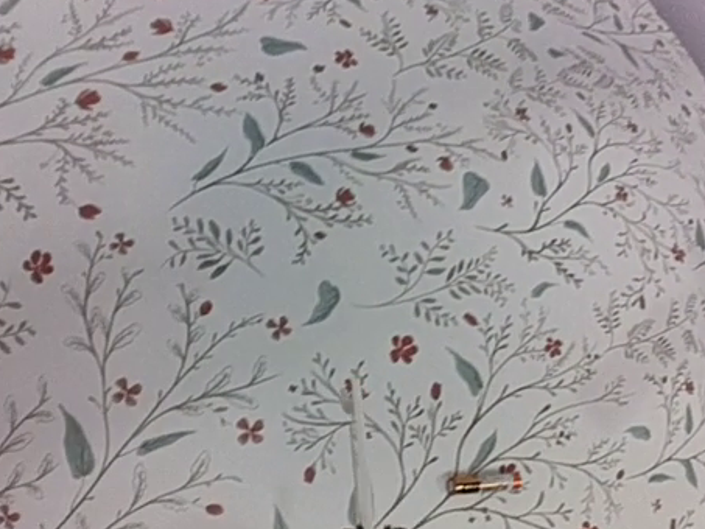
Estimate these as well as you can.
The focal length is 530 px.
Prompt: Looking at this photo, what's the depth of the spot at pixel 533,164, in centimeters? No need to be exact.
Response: 37 centimeters

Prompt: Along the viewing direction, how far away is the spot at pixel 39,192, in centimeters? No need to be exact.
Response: 25 centimeters

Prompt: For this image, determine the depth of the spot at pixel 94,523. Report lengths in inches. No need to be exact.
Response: 8 inches

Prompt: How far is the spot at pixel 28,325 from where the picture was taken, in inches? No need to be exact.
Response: 9 inches

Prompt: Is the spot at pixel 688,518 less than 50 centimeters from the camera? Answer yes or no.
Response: yes

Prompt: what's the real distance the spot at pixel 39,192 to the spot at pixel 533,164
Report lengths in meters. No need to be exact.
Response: 0.32 meters

